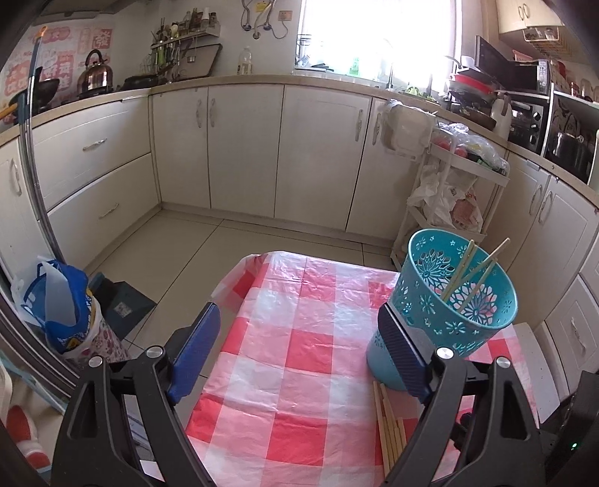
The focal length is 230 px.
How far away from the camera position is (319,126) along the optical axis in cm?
89.1

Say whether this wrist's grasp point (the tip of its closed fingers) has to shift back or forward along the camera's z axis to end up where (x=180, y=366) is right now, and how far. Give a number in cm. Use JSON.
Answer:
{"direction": "back", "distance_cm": 6.3}

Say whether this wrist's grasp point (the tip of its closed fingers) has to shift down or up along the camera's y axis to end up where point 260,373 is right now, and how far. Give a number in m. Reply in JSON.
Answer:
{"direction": "down", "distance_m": 0.111}

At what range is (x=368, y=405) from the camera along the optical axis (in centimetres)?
20.4

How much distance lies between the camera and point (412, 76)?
1067 mm

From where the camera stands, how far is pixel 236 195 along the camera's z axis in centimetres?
116.0

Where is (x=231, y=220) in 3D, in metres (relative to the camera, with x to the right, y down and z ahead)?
(-0.373, -0.130, 1.268)

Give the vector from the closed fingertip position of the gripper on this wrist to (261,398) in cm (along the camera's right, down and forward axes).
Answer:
(-3.8, 12.9, 7.2)

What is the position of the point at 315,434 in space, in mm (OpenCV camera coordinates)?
(17, 193, 174)

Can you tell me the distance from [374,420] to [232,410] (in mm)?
153

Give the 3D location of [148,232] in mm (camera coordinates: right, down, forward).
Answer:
(-843, -61, 1102)

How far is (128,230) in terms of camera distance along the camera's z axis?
102.2 centimetres

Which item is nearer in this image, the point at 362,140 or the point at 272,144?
the point at 362,140

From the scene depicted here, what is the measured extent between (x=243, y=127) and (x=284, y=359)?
0.991 metres

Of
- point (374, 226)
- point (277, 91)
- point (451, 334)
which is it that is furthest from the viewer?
point (374, 226)

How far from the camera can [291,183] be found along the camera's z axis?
107.2cm

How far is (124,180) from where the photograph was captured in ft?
2.945

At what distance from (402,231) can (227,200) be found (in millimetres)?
900

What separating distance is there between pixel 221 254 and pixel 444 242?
97.1 centimetres

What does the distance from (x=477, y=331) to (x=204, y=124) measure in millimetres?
1199

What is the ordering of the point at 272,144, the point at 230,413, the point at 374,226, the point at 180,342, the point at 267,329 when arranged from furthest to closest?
1. the point at 374,226
2. the point at 272,144
3. the point at 267,329
4. the point at 230,413
5. the point at 180,342

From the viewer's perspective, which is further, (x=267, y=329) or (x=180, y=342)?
(x=267, y=329)

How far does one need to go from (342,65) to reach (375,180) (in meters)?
0.869

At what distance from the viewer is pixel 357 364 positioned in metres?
0.249

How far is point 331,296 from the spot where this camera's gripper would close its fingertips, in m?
0.218

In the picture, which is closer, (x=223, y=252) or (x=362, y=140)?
(x=362, y=140)

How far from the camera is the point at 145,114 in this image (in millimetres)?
892
